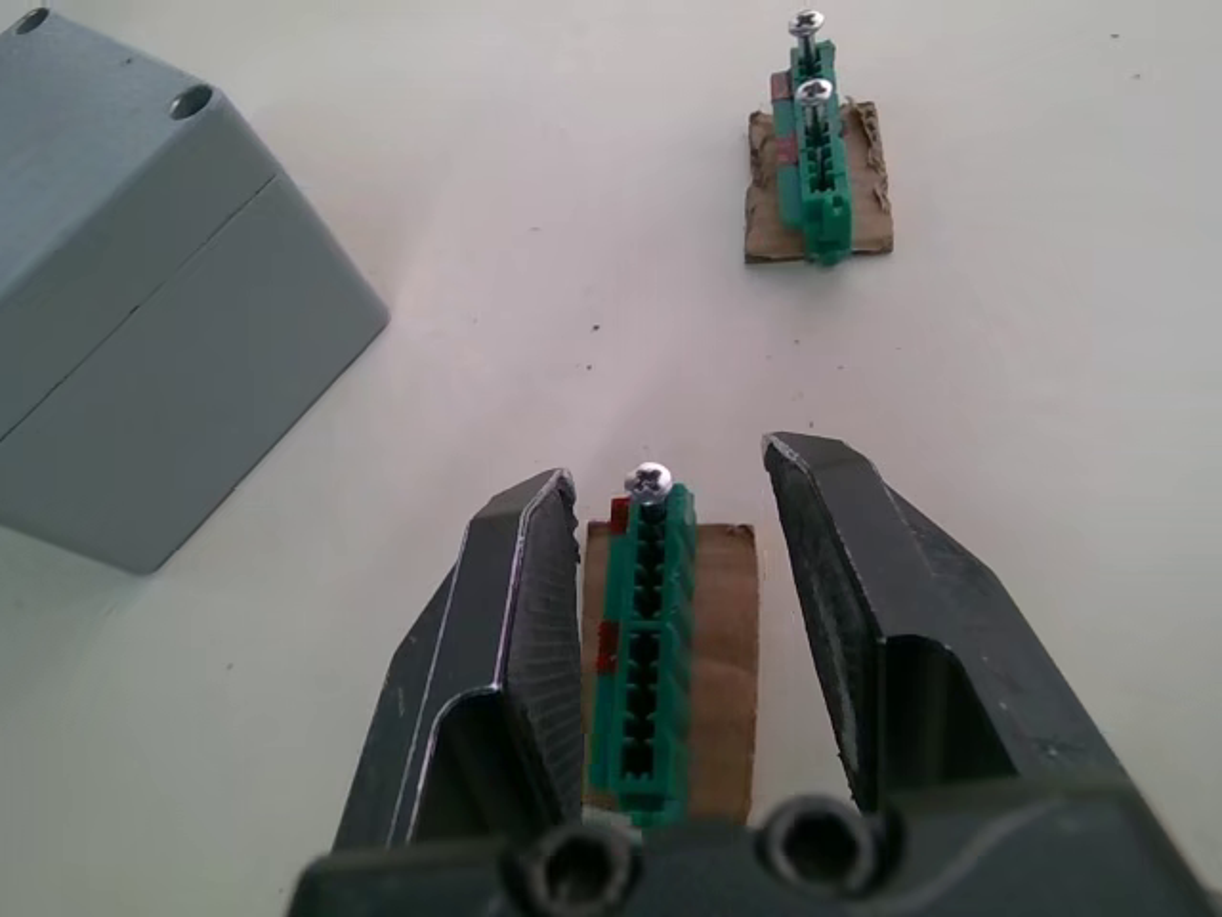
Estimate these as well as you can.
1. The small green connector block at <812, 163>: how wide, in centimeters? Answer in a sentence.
The breadth of the small green connector block at <812, 163> is about 1.3cm.
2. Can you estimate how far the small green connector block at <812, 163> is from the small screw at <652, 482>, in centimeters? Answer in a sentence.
The actual distance between the small screw at <652, 482> and the small green connector block at <812, 163> is close to 6.9cm.
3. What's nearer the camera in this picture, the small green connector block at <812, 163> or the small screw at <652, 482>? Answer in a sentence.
Weighing the small green connector block at <812, 163> against the small screw at <652, 482> for camera distance, the nearer is the small screw.
